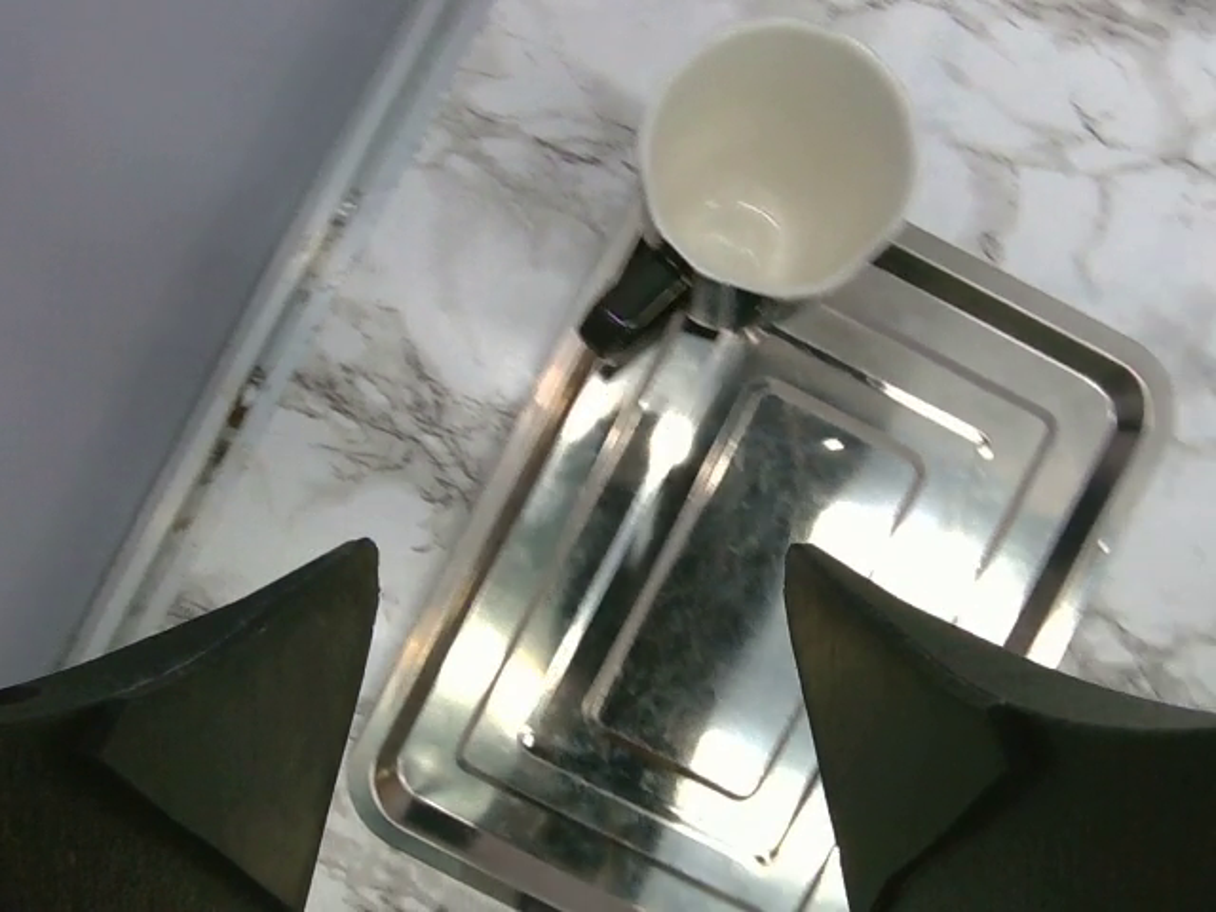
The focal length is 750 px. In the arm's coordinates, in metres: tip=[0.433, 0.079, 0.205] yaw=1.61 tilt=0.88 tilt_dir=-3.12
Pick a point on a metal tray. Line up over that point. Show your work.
Metal tray: pixel (584, 741)
Spot straight below the gripper: (591, 511)
Offset right in the image: about -0.004 m
Offset up in the image: about -0.106 m
Image right, in the arm's axes = (cos(yaw), sin(yaw)) = (cos(1.61), sin(1.61)) = (-0.039, 0.999)
Image up, in the arm's axes = (-sin(yaw), cos(yaw)) = (-0.999, -0.039)
Move = offset right * image right + offset up * image up = -0.004 * (-0.039, 0.999) + (-0.106) * (-0.999, -0.039) = (0.106, 0.000) m
New position = tip + move = (0.433, 0.079) + (0.106, 0.000) = (0.539, 0.079) m
Distance to move = sqrt(0.106^2 + 0.000^2) = 0.106 m
Already lined up (within 0.02 m)? 0.106 >= 0.02, so no
